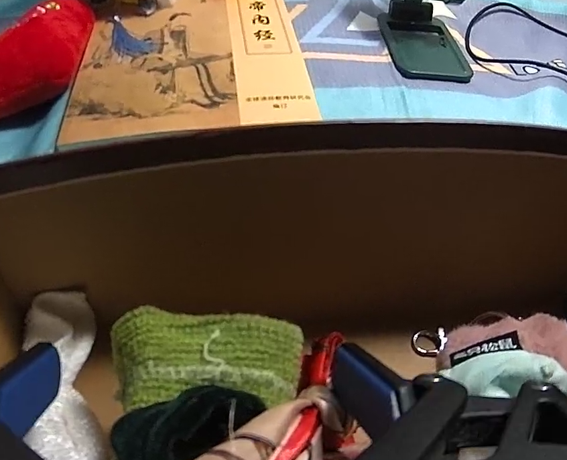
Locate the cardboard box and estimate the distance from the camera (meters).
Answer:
(293, 213), 0.188 meters

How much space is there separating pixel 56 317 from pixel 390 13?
1.291 ft

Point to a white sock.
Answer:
(59, 340)

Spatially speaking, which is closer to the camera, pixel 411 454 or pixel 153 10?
pixel 411 454

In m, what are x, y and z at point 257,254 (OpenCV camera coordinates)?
(-0.010, 0.010, 0.200)

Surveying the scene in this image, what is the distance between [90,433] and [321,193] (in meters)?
0.121

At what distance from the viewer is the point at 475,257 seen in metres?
0.209

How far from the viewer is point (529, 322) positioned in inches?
7.16

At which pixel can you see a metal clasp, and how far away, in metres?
[428, 340], 0.237 metres

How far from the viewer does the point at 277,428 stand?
4.56 inches

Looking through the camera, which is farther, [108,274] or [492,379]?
[108,274]

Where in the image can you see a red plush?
[0, 71]

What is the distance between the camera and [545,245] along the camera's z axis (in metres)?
0.211

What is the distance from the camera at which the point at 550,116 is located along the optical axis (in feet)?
1.128

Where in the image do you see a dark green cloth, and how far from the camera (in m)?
(179, 427), 0.111 m

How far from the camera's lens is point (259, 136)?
168 mm

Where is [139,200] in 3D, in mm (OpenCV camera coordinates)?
(-52, -11, 174)

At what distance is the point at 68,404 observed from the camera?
0.553 ft

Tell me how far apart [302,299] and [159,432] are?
119 mm

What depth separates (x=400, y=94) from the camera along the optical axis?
364mm

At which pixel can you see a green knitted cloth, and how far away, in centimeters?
(206, 347), 14.3 centimeters

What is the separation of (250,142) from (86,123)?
199 mm

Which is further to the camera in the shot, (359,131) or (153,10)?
(153,10)
